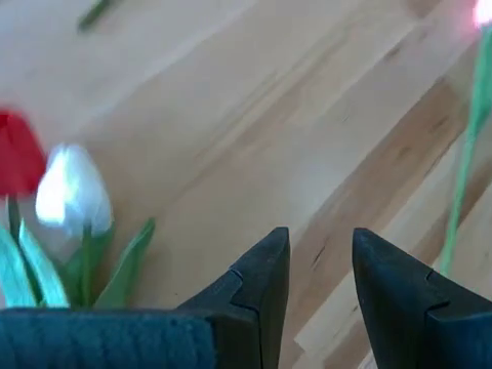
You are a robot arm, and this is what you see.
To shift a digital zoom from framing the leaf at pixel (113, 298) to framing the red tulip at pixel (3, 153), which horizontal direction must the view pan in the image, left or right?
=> Left
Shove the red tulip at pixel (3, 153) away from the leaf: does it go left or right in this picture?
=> Left
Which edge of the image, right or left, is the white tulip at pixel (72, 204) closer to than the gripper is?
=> Left
